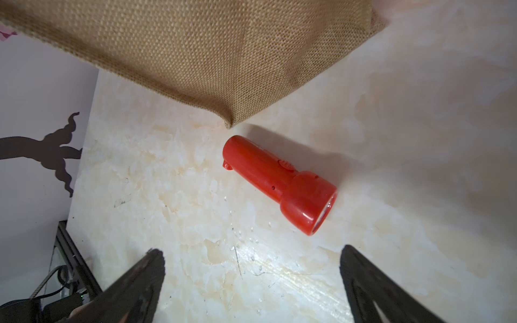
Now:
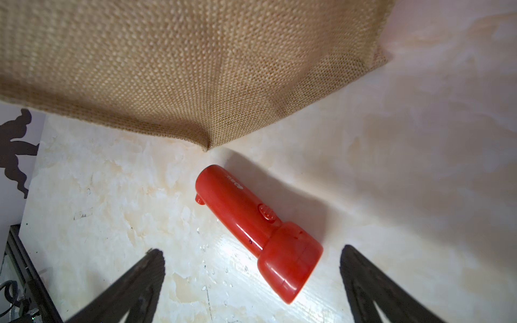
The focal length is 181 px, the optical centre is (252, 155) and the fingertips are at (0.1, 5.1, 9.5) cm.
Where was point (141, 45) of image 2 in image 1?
[190, 16]
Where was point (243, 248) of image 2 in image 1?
[266, 205]
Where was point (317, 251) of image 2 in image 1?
[332, 189]
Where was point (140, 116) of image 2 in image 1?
[180, 88]
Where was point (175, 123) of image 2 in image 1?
[205, 98]
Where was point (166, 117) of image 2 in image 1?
[199, 92]
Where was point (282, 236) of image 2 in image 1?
[300, 181]
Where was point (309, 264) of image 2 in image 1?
[325, 199]
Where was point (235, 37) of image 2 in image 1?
[255, 8]
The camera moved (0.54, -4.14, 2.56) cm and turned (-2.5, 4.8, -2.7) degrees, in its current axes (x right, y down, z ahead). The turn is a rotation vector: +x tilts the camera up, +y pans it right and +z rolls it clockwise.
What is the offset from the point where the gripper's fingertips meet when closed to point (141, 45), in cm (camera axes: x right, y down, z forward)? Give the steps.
In image 1: (190, 16)
Lens distortion: small, but non-square pixels can throw off triangulation
Estimated depth: about 8.0 cm
Right of the camera: about -4.9 cm
Down from the camera: about -4.5 cm
Offset = (right, down, depth) - fingertips = (-4.9, -4.5, 8.0) - (0.1, 5.1, 9.5) = (-5.0, -9.6, -1.5) cm
If I closed now, would that point be between the fingertips? no
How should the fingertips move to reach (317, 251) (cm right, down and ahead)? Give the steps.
In image 1: (332, 189)
Lens distortion: small
Corrected for the turn = (332, 189) rotated by (2.5, -4.8, 2.7) degrees = (313, 183)
Shift in y = 183 - 251 = -68 px
Pixels from centre = 183 - 155 = 28 px
Depth = (focal length * move down - pixels from centre * move ahead) / shift = (181 * (-4.14) - 28 * 2.56) / (-68) = (-749.34 - 71.68) / (-68) = -821.02 / (-68) = 12.1 cm
Right of the camera: about 4.4 cm
Down from the camera: about 6.0 cm
Offset = (right, down, depth) - fingertips = (4.4, 6.0, 12.1) - (0.1, 5.1, 9.5) = (4.3, 0.9, 2.6) cm
If I closed now, would that point be between the fingertips? no
